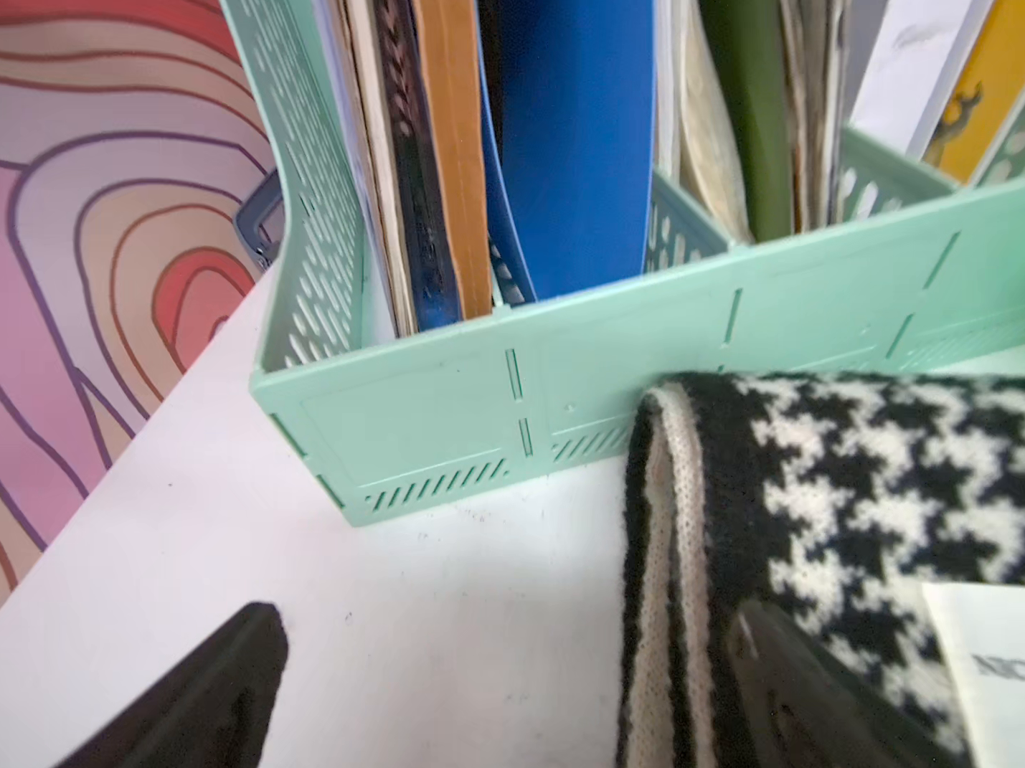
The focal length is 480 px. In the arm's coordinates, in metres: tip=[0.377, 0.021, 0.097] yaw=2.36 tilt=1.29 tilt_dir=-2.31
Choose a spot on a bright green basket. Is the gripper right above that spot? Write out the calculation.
Bright green basket: pixel (462, 409)
Where the gripper would land: (540, 738)
Offset right in the image ≈ -0.019 m
Offset up in the image ≈ 0.081 m
Image right, in the arm's axes = (cos(yaw), sin(yaw)) = (cos(2.36), sin(2.36)) = (-0.710, 0.704)
Image up, in the arm's axes = (-sin(yaw), cos(yaw)) = (-0.704, -0.710)
Move = offset right × image right + offset up × image up = -0.019 × (-0.710, 0.704) + 0.081 × (-0.704, -0.710) = (-0.044, -0.071) m
Target = tip + move = (0.377, 0.021) + (-0.044, -0.071) = (0.333, -0.050) m
Length of the move = √((-0.044)² + (-0.071)²) = 0.084 m
Lined up (within 0.02 m)? 0.084 ≥ 0.02, so no
